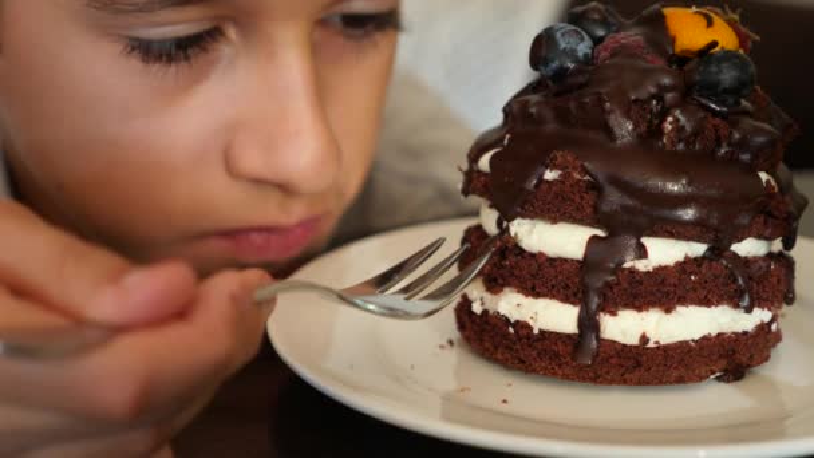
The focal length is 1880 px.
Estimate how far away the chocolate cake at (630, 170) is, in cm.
43.8
